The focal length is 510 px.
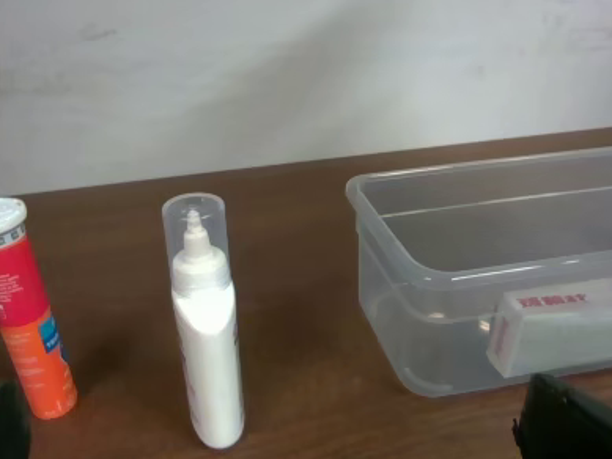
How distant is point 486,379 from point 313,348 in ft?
0.374

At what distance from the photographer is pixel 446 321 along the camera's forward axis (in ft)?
0.920

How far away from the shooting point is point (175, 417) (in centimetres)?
30.8

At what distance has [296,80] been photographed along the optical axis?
604 millimetres

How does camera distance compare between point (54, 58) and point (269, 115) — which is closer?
point (54, 58)

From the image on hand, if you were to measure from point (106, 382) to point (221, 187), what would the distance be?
0.304 metres

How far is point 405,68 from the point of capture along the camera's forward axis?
2.077 feet

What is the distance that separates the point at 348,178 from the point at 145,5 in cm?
29.3

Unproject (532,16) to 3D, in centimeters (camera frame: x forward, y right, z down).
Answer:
(64.4, 28.1, -26.5)

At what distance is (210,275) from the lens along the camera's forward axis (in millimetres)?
238

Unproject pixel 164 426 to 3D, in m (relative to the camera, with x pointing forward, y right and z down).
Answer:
(0.302, -0.085, 0.118)

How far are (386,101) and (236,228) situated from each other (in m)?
0.272

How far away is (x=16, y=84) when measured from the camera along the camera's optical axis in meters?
0.525

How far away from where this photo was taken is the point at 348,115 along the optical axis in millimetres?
643

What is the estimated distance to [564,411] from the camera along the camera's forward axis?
0.083 meters

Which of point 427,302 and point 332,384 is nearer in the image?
point 427,302

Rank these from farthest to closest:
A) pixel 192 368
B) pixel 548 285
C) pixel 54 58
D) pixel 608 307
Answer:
pixel 54 58
pixel 608 307
pixel 548 285
pixel 192 368
